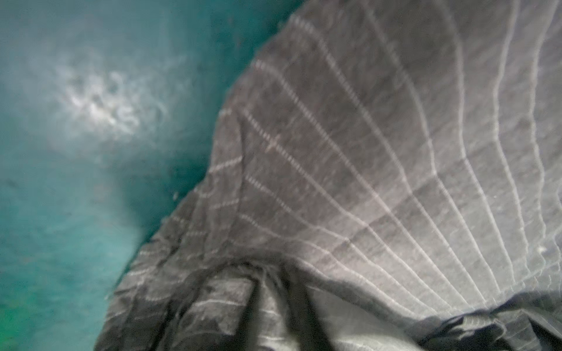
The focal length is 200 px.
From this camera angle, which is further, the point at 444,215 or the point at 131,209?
the point at 444,215

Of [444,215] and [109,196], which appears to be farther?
[444,215]

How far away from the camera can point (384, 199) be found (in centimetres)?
8.3

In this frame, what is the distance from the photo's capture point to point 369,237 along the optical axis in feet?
0.321

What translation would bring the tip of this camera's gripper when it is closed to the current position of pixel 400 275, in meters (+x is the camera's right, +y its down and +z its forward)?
(0.075, 0.008, 0.025)

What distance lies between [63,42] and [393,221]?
0.398 feet

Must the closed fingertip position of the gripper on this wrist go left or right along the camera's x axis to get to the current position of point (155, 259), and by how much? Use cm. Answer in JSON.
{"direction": "left", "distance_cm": 4.4}

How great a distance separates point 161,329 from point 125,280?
2.7 cm

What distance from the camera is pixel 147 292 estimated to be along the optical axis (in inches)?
3.04

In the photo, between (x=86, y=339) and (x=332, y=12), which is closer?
(x=332, y=12)

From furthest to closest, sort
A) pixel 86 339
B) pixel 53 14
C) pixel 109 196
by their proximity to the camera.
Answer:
pixel 86 339 > pixel 109 196 > pixel 53 14

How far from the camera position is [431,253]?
4.32 inches

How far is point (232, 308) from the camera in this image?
0.083 m

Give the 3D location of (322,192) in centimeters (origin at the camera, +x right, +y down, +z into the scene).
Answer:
(1.6, 0.7, 7.4)

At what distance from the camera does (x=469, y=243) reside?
0.107 meters

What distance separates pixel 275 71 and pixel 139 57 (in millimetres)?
31

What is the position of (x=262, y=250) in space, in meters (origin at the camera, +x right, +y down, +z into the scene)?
(-0.007, 0.031, 0.083)

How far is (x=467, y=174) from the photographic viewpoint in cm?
7.8

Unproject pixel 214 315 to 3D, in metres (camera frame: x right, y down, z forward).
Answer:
(-0.026, 0.056, 0.082)

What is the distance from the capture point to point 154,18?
4.2 cm

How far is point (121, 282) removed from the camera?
0.246 ft

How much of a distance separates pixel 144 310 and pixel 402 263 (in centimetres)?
12.9

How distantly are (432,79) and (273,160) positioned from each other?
49 mm

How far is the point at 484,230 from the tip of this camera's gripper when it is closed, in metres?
0.110

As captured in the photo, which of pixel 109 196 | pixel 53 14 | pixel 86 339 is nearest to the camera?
pixel 53 14

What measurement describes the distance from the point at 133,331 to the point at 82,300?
0.022 metres

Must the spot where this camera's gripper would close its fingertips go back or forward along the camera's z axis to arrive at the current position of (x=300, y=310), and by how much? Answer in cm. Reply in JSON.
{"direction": "back", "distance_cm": 2.3}
